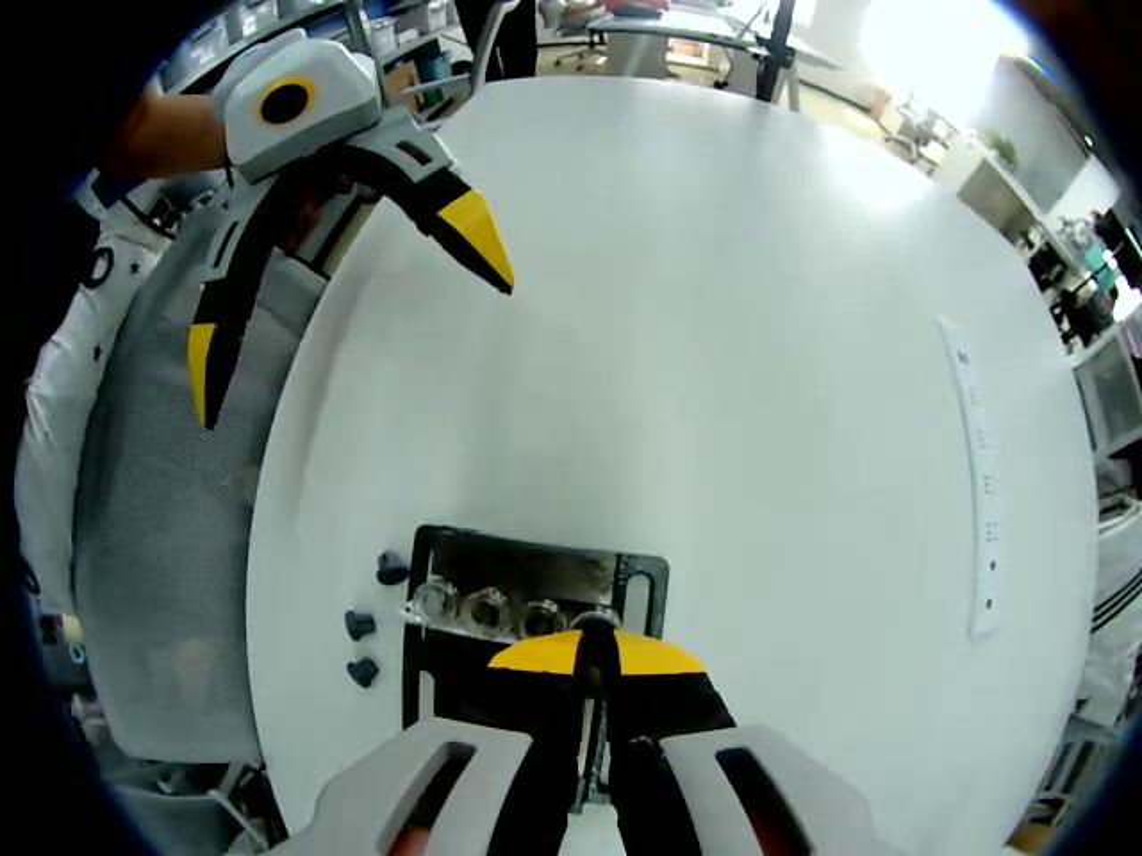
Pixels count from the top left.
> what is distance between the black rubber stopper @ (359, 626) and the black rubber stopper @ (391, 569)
0.04 metres
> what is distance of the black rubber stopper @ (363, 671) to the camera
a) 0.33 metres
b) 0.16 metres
b) 0.16 metres
